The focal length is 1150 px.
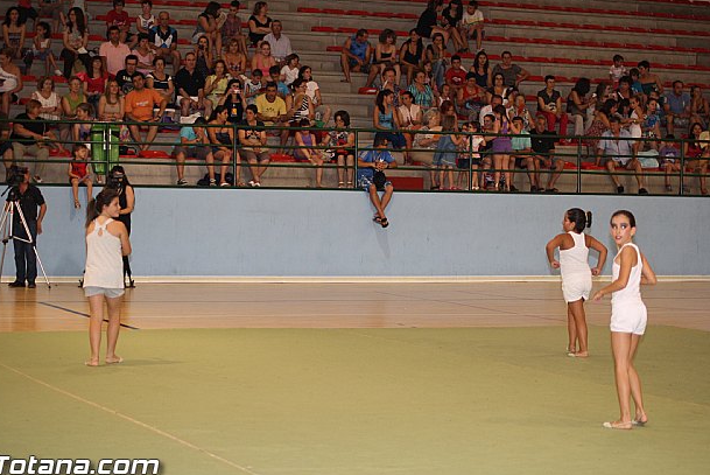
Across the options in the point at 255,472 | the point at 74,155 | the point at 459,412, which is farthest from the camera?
the point at 74,155

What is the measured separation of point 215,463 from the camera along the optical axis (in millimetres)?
6693

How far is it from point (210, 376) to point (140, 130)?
12949 millimetres

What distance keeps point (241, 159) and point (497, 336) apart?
1030 cm

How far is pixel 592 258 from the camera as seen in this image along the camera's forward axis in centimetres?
2417

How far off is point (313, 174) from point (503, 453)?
16.6 m

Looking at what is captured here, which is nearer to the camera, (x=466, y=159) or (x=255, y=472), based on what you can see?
(x=255, y=472)

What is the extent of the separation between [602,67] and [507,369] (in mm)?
20256

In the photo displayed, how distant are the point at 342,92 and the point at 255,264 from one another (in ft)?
20.1

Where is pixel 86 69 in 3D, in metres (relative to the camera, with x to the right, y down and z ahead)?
(-5.55, -3.47, 23.92)

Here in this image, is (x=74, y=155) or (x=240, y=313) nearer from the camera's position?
(x=240, y=313)

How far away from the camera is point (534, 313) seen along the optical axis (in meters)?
16.6

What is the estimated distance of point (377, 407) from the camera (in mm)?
8629

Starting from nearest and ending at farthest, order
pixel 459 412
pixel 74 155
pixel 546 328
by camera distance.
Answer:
pixel 459 412 < pixel 546 328 < pixel 74 155

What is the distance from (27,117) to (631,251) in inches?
628

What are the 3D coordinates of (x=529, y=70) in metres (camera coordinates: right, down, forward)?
(4.40, -4.19, 29.02)

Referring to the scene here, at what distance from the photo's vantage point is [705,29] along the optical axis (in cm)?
3306

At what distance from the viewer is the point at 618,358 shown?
25.9ft

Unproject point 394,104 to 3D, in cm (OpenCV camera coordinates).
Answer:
(86, -287, 2493)

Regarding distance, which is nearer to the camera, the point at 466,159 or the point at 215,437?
the point at 215,437

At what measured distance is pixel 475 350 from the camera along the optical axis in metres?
12.2

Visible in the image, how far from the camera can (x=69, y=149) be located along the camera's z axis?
22379 mm

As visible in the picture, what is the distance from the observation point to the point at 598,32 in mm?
31329
